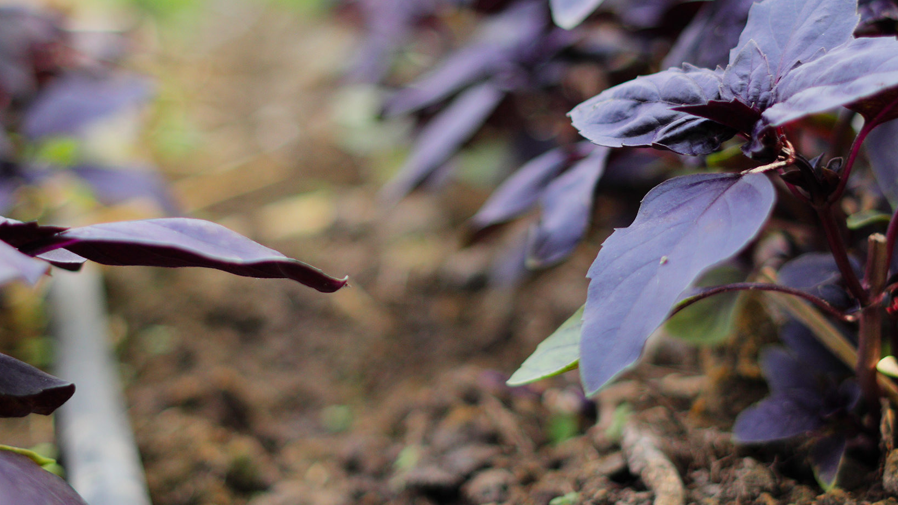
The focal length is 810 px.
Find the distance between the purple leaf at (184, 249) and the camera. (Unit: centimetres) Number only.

17.8

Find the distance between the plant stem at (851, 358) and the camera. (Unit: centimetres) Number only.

25.1

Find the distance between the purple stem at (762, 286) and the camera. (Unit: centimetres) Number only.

21.4

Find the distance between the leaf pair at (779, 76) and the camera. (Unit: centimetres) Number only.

20.5

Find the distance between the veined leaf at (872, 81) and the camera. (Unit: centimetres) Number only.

17.0

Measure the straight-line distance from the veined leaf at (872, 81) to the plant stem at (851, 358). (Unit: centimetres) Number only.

11.6

